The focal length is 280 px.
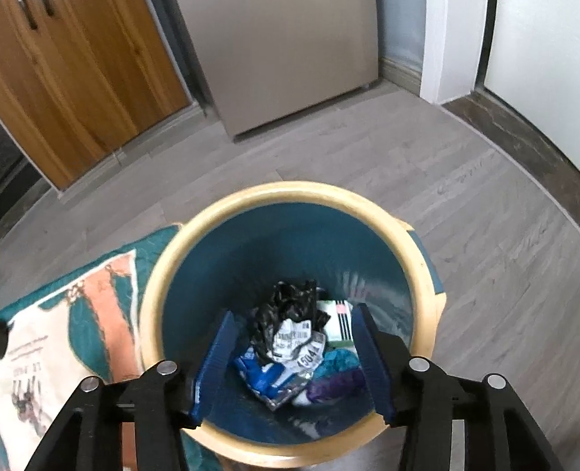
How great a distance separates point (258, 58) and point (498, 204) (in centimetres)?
69.8

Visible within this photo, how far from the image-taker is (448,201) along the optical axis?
1.807ft

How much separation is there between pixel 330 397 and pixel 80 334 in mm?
350

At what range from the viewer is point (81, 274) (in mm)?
310

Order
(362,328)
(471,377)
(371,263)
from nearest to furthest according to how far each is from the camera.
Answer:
1. (362,328)
2. (371,263)
3. (471,377)

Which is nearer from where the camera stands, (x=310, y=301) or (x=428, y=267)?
(x=428, y=267)

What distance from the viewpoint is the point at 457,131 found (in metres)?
0.672

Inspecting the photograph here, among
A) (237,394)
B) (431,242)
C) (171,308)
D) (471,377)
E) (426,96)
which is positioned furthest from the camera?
(426,96)

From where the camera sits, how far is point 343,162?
66.1 cm

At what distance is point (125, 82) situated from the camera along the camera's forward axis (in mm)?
648

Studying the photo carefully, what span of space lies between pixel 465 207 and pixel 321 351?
0.459 meters

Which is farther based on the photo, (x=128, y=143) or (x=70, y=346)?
(x=128, y=143)

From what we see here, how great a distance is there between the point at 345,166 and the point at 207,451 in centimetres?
63.1

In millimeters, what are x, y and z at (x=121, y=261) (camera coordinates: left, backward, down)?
(213, -300, 31)

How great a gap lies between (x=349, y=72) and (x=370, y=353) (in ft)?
2.906

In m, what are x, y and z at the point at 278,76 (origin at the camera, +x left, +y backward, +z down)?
(0.033, -0.668, -0.438)

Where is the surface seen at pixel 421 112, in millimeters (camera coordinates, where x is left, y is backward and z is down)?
(-411, -739, -392)

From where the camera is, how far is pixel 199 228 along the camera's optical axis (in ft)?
0.904

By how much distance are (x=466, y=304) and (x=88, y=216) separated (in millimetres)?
1091

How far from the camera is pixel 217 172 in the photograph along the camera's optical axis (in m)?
0.724

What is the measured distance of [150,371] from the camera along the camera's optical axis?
7.1 cm

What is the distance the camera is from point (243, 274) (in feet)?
1.162

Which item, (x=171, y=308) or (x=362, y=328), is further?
(x=171, y=308)
